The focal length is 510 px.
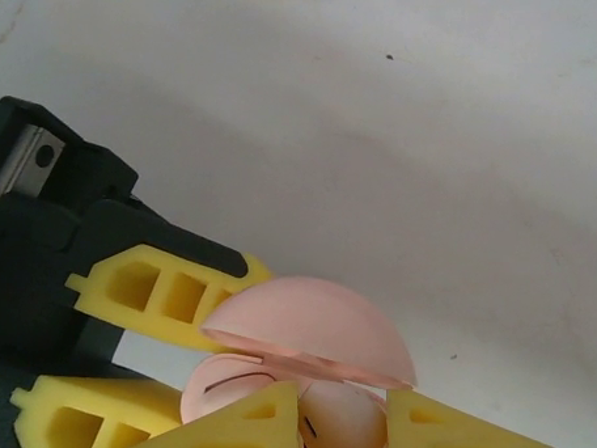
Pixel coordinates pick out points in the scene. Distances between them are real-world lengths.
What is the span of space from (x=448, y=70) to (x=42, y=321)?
19.4 centimetres

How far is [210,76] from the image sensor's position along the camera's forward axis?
287 mm

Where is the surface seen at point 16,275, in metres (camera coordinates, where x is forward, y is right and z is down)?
(0.122, -0.065, 0.012)

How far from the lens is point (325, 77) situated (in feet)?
0.850

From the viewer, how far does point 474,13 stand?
23.8cm

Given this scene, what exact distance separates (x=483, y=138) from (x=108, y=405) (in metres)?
0.180

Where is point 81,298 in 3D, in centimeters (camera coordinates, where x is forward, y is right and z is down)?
(12.0, -4.9, 1.7)

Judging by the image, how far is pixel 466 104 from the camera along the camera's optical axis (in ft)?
0.746

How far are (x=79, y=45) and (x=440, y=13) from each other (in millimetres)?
226

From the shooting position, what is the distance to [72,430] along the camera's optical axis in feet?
0.379

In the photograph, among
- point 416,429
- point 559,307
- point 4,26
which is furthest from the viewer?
point 4,26

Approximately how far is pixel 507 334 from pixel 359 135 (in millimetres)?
111

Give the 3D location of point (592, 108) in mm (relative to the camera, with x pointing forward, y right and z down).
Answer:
(206, 124, -49)

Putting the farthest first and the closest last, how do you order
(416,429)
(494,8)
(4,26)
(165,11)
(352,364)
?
(4,26) > (165,11) > (494,8) > (352,364) > (416,429)

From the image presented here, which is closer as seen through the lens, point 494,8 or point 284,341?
point 284,341

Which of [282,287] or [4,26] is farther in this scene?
[4,26]

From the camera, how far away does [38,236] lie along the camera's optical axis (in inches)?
4.76

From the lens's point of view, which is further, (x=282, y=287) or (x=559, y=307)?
(x=559, y=307)

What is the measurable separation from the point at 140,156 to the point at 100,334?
15.8cm

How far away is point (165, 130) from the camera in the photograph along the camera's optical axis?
0.948 ft

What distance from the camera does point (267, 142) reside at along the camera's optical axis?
262 millimetres

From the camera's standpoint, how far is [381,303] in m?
0.219
